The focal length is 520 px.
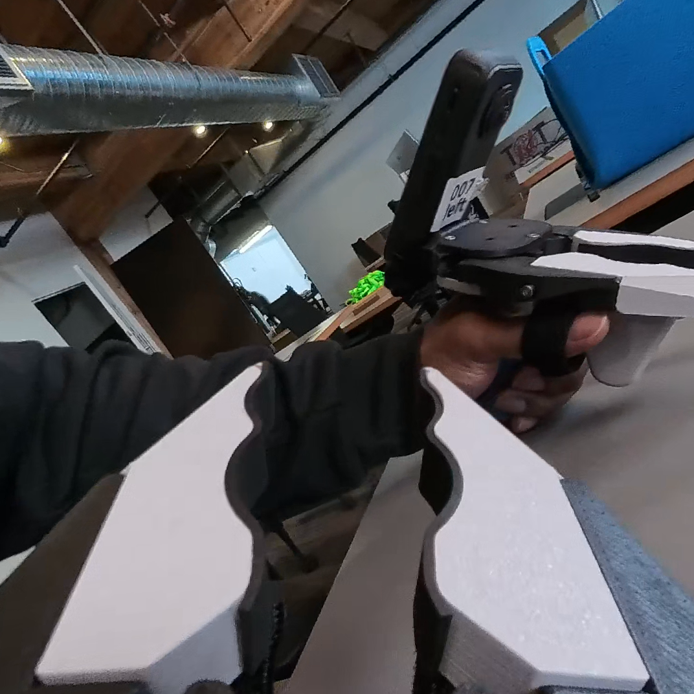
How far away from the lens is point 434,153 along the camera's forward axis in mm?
277

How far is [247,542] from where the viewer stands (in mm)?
76

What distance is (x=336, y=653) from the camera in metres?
0.23

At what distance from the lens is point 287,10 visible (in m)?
4.56

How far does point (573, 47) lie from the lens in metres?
1.03

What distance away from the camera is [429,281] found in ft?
1.04
